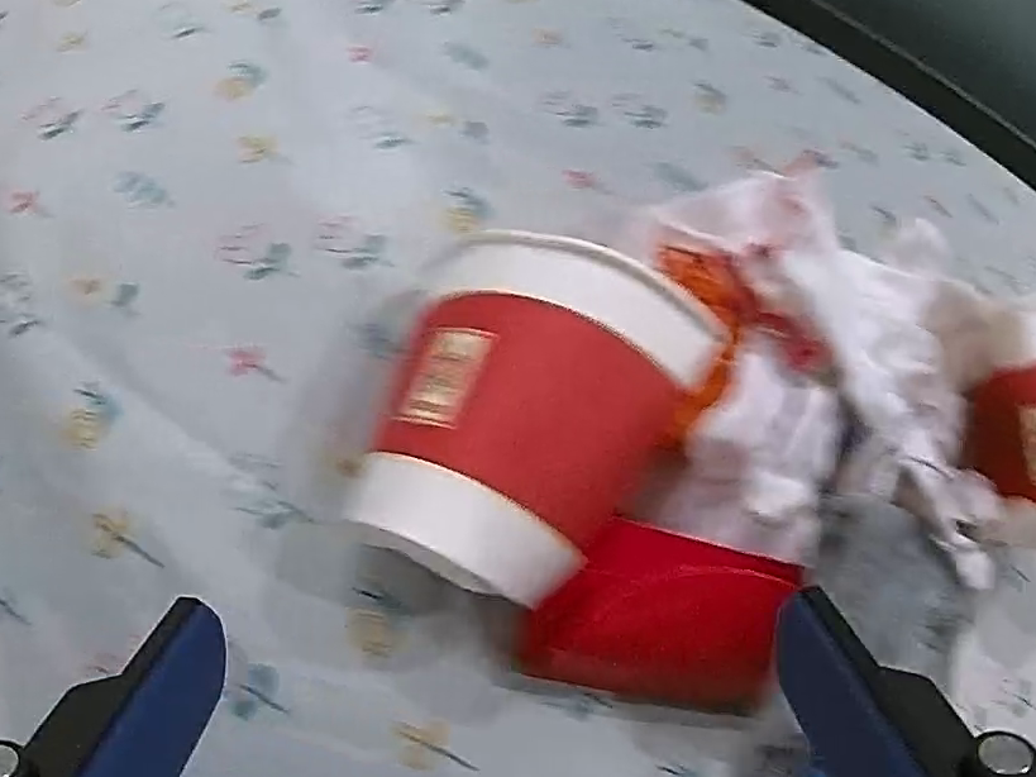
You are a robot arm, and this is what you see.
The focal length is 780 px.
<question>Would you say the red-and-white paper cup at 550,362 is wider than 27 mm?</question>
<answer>yes</answer>
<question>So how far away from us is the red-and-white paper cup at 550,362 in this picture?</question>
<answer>18.6 cm</answer>
